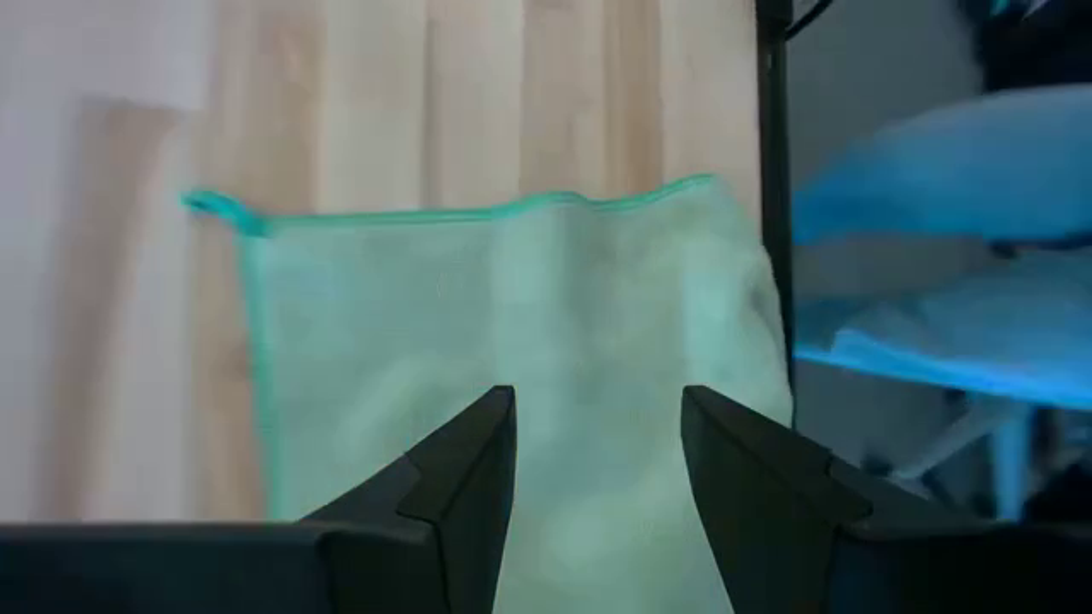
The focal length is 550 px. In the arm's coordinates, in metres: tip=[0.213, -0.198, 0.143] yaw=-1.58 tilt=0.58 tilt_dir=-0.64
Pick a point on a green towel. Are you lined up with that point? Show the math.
Green towel: pixel (598, 304)
Going straight down, the gripper lands at: (456, 389)
Error right in the image ≈ 0.064 m
Error up in the image ≈ 0.039 m
Image right, in the arm's axes = (cos(yaw), sin(yaw)) = (cos(-1.58), sin(-1.58)) = (-0.009, -1.000)
Image up, in the arm's axes = (-sin(yaw), cos(yaw)) = (1.000, -0.009)
Move = error right · image right + error up · image up = 0.064 · (-0.009, -1.000) + 0.039 · (1.000, -0.009) = (0.038, -0.064) m
Target = tip + move = (0.213, -0.198) + (0.038, -0.064) = (0.251, -0.262) m
Distance to move = √(0.038² + (-0.064)²) = 0.074 m
Lined up (within 0.02 m)? 0.074 ≥ 0.02, so no
